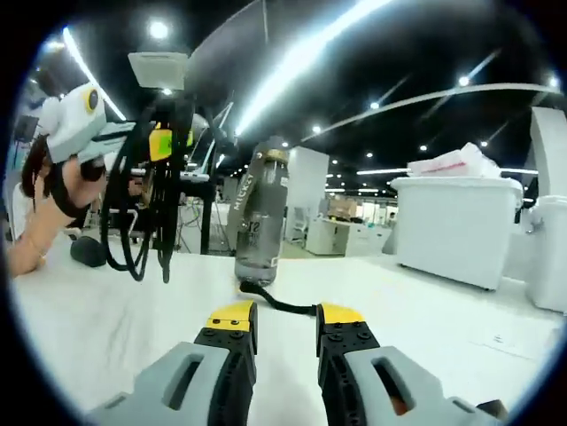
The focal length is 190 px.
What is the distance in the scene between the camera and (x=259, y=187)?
259 mm

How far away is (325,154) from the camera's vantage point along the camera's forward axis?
17.461ft

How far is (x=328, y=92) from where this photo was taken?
8.968 ft

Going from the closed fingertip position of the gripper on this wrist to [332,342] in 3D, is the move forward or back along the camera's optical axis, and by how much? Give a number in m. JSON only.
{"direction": "back", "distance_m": 0.062}

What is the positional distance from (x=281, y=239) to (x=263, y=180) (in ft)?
0.34

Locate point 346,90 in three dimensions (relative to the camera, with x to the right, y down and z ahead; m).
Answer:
(0.928, -2.066, 2.584)

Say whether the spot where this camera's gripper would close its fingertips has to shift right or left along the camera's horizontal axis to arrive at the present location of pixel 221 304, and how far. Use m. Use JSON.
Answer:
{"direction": "left", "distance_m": 0.099}

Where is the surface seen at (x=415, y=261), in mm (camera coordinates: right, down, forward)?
(371, 145, 464)

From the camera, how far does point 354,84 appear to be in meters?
2.37

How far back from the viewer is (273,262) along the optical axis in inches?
11.48

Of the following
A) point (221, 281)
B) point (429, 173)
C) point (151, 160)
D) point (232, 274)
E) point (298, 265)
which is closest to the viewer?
point (151, 160)

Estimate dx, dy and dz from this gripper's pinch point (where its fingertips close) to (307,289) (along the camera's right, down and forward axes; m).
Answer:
(0.016, 0.074, 0.171)

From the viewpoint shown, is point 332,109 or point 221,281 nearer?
point 221,281

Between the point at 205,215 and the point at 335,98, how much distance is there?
3.21 m

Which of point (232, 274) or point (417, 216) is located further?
point (417, 216)

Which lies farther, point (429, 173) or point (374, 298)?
point (429, 173)

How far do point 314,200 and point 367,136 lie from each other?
2178 mm

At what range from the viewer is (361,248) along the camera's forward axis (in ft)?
8.77

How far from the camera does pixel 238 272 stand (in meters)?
0.28

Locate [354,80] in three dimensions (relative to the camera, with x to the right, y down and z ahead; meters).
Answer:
(0.984, -2.080, 2.273)

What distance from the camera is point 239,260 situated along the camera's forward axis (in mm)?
286

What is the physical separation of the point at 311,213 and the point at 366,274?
4.21 metres

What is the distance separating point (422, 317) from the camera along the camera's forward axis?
0.20m

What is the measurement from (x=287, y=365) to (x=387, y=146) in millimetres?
4935

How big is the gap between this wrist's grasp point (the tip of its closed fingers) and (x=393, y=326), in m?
0.16

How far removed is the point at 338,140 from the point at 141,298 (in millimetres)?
4965

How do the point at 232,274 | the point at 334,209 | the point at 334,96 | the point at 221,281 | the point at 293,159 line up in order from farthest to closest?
the point at 293,159, the point at 334,209, the point at 334,96, the point at 232,274, the point at 221,281
